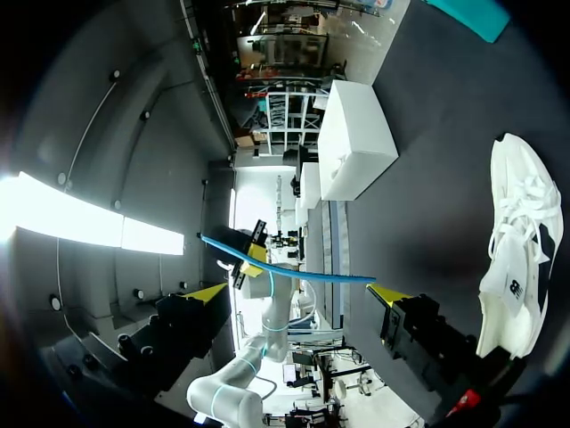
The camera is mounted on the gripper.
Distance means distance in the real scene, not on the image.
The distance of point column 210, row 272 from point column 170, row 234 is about 2.85 m.
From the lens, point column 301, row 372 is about 3.91 m away.
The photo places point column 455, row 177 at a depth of 0.24 m.
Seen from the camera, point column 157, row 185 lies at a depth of 2.67 m.
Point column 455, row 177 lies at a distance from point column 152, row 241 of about 2.26 m.
